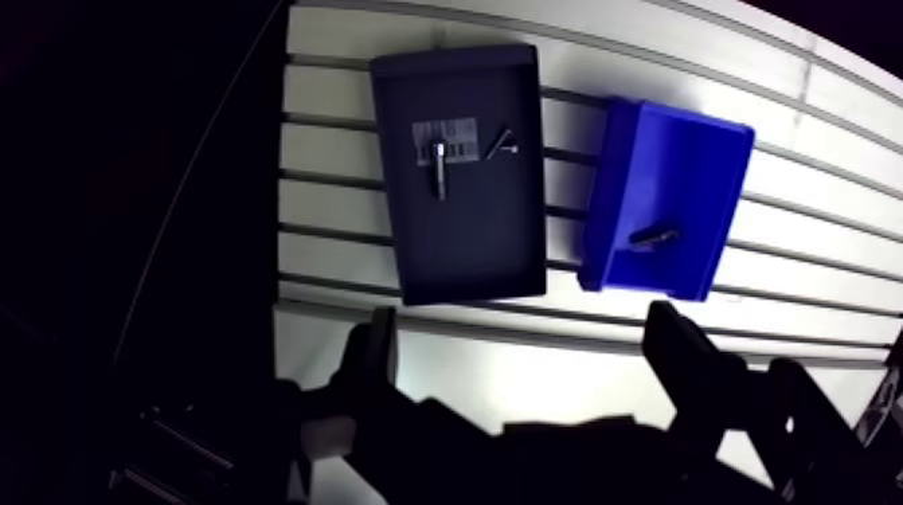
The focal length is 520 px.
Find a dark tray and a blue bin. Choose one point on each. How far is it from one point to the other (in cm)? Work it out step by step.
Dark tray: at (468, 235), depth ≈ 44.3 cm
Blue bin: at (675, 151), depth ≈ 41.0 cm
Difference across the image ≈ 19.7 cm
Depth difference = 44.3 - 41.0 = 3.3 cm
Distance = sqrt(difference across the image^2 + depth difference^2) = sqrt(19.7^2 + 3.3^2) = 20.0 cm
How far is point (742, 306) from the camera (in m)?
0.474
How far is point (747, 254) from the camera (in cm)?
45.0
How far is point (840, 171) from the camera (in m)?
0.410
